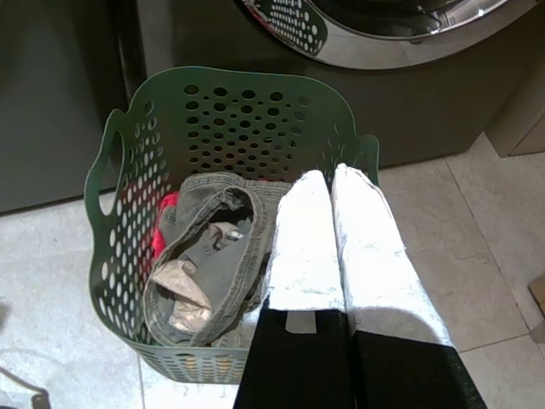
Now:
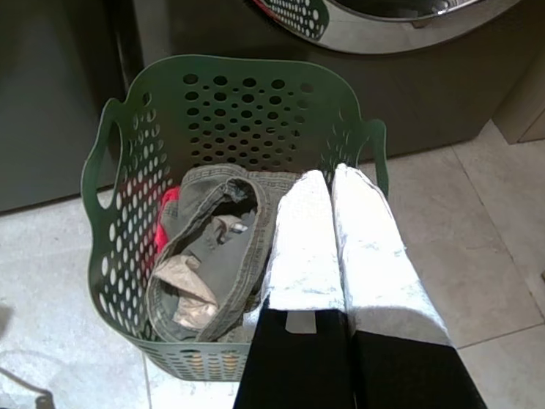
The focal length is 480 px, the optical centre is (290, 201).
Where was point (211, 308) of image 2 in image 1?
[206, 313]
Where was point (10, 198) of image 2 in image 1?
[11, 199]
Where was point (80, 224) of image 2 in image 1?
[78, 226]
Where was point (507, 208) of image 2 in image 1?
[496, 220]
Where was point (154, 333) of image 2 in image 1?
[149, 335]
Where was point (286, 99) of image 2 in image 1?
[283, 111]
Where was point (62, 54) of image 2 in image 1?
[67, 63]
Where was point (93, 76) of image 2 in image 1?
[96, 84]
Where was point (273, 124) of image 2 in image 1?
[270, 135]
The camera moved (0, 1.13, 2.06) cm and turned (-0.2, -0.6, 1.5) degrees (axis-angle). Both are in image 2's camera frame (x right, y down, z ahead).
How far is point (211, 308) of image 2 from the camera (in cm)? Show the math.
In image 1: (206, 313)
Lens distortion: small
With the camera's turn undone = (206, 313) rotated by (0.2, 0.6, -1.5) degrees = (214, 313)
Parallax in y = 313 - 308 = 5 px, too small to triangulate
Depth by eye ≈ 62.8 cm
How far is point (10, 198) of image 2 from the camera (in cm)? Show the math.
In image 1: (11, 199)
Lens distortion: small
With the camera's turn undone = (11, 199) rotated by (0.2, 0.6, -1.5) degrees = (18, 205)
Parallax in x = 18 - 10 = 8 px, too small to triangulate
Depth by eye ≈ 75.7 cm
